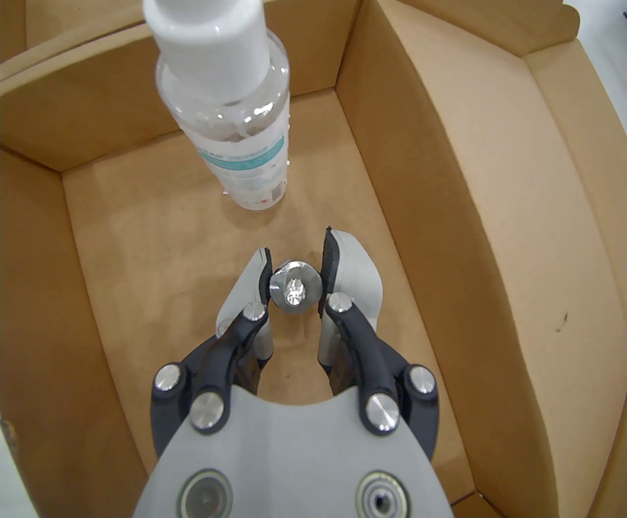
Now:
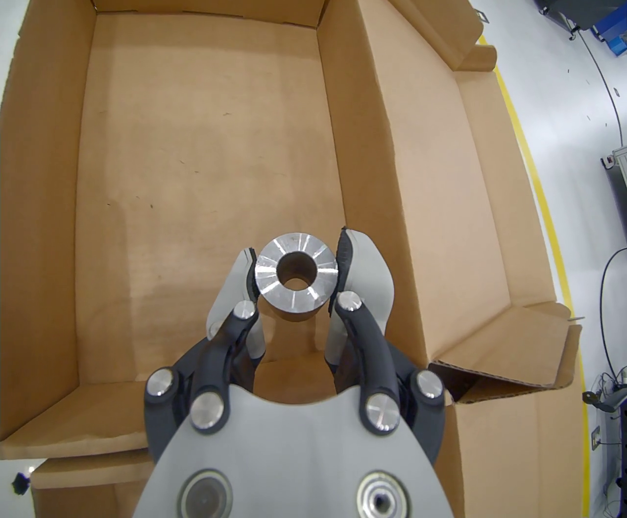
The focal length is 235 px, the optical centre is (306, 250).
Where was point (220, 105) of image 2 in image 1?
out of view
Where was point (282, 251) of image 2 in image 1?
moved
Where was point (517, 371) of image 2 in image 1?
out of view
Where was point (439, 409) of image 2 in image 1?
on the gripper
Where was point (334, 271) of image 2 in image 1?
moved
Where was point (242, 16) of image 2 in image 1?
out of view
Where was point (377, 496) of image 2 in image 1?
on the gripper
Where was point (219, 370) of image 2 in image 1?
on the gripper
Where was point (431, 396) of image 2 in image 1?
on the gripper
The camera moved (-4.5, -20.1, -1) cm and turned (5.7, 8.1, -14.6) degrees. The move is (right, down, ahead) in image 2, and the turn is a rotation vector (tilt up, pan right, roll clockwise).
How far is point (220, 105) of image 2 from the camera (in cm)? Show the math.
In image 1: out of view, so can't triangulate
Depth by eye ≈ 19.5 cm
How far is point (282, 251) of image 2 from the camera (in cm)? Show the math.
In image 1: it moved, so can't triangulate
Depth by eye ≈ 11.4 cm
